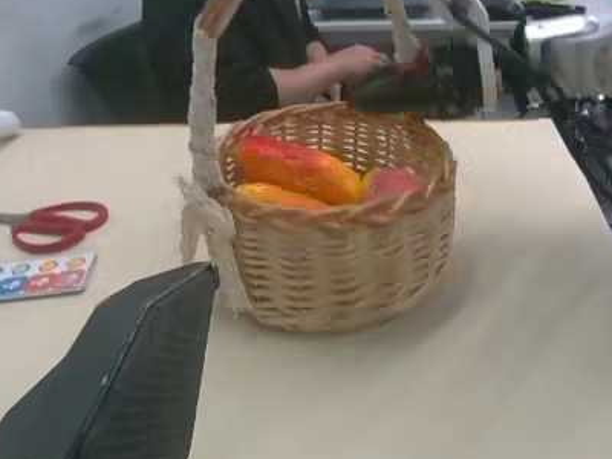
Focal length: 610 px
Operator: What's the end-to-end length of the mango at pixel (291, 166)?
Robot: roughly 10.2 cm
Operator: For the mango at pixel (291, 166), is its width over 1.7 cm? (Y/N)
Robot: Y
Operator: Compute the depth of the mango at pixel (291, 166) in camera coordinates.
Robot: roughly 45.8 cm
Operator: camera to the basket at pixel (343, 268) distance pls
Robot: roughly 38.4 cm
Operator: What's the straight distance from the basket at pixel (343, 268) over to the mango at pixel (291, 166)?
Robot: roughly 11.2 cm
